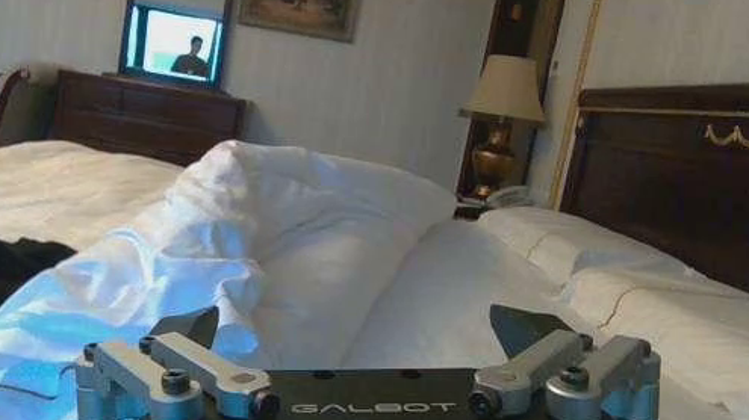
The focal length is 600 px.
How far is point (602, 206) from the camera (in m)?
2.254
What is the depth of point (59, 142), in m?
2.179
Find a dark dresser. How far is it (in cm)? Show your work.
Location: (120, 114)
Edges: (56, 104), (239, 134)
Apparent size = √((239 - 56)² + (134 - 104)²) = 185 px
True size ≈ 114.3 cm
Distance = focal length · true size / apparent size = 600 · 114.3 / 185 = 370.7 cm
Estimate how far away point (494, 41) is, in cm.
404.2
